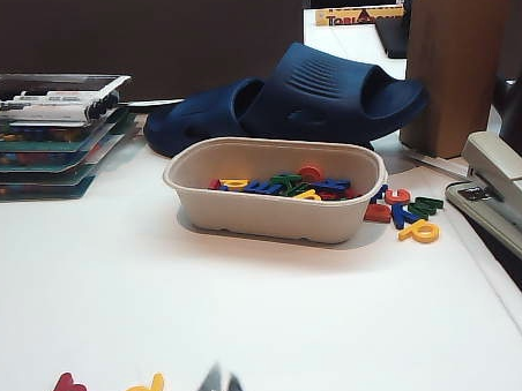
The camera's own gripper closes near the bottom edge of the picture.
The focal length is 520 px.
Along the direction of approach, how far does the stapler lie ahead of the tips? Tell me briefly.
298 millimetres or so.

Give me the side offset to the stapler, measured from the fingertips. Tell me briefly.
Estimate: 189 millimetres right.

